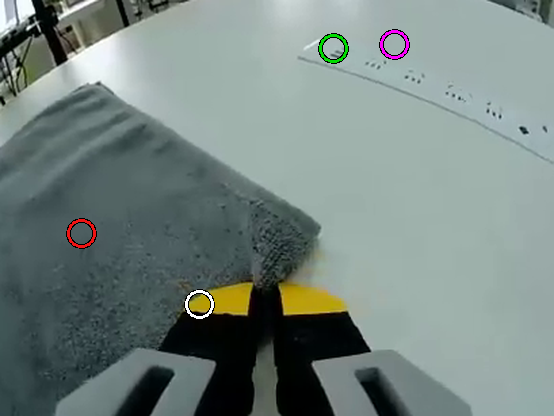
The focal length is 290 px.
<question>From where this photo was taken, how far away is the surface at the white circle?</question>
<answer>The range from the camera to the surface at the white circle is 9.7 centimeters.</answer>
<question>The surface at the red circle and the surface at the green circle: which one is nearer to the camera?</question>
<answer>Weighing the surface at the red circle against the surface at the green circle for camera distance, the nearer is the surface at the red circle.</answer>
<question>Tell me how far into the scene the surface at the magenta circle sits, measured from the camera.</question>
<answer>The photo places the surface at the magenta circle at a depth of 27.3 centimeters.</answer>
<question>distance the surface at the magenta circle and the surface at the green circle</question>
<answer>As the crow flies, the surface at the magenta circle to the surface at the green circle is 7.8 centimeters.</answer>
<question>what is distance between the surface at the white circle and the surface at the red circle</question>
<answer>distance from the surface at the white circle to the surface at the red circle is roughly 11.2 centimeters</answer>
